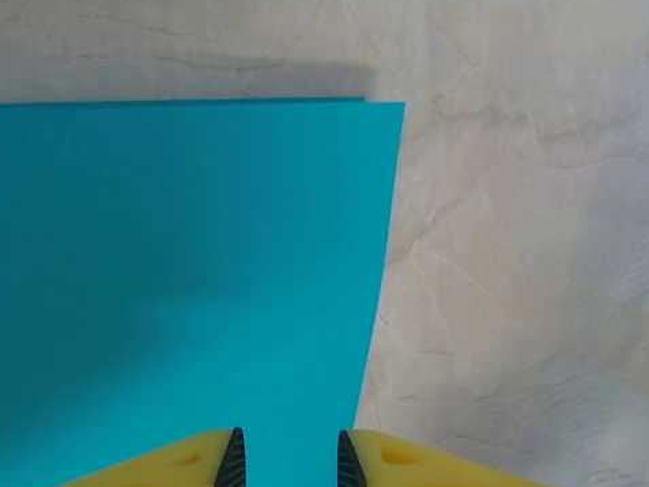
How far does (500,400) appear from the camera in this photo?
235 mm

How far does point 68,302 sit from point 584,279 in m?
0.241

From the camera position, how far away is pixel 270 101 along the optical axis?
11.6 cm

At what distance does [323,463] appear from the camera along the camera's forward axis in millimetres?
159

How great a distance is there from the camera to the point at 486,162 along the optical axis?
18.2 cm

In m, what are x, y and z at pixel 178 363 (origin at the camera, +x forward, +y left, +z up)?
(0.112, 0.031, -0.026)

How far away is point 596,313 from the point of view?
286 millimetres

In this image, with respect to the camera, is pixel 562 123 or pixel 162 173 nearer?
pixel 162 173

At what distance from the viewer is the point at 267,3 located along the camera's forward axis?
112 millimetres

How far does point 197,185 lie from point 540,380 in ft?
0.706

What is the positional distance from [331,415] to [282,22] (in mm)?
104

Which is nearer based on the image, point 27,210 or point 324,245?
point 27,210

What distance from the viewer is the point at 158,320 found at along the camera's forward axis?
10.5 cm

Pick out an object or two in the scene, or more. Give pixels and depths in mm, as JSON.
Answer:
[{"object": "paper", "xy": [165, 294], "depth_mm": 104}]

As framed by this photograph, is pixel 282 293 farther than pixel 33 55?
Yes

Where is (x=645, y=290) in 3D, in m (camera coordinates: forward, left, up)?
(0.333, -0.193, -0.028)

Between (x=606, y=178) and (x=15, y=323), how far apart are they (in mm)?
248

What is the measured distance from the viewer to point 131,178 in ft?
0.310
